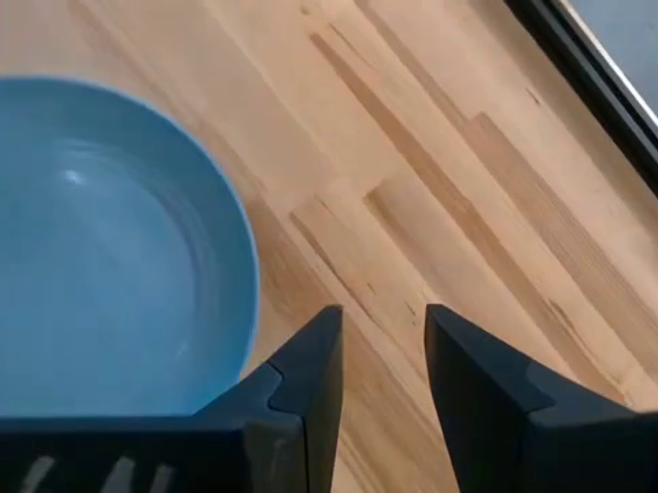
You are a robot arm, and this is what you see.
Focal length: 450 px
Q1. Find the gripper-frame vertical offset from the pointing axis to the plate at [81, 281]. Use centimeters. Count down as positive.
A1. 6.0

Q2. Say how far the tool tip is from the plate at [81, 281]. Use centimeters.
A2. 24.1

